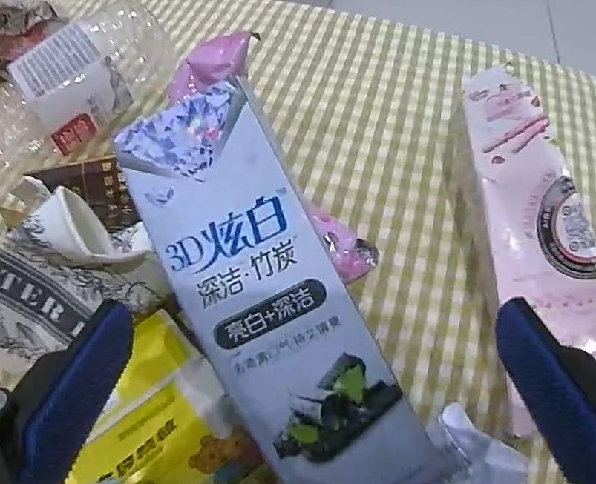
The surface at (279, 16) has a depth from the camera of 11.7 inches.
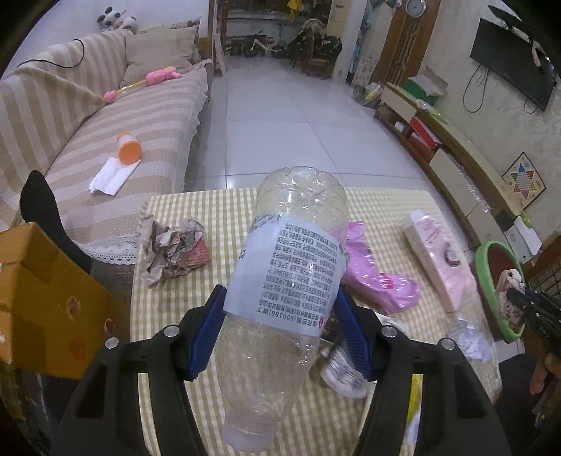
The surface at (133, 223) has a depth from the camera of 12.4 inches.
